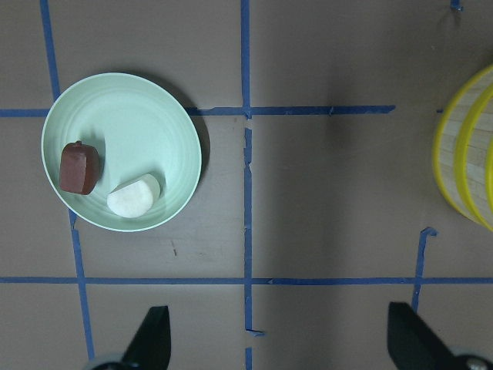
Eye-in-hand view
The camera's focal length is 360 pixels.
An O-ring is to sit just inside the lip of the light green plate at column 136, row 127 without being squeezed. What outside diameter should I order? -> about 7.4 inches
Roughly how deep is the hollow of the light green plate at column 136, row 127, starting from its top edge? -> about 0.9 inches
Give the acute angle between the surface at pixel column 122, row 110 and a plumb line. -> about 88 degrees
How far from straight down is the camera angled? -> about 15 degrees
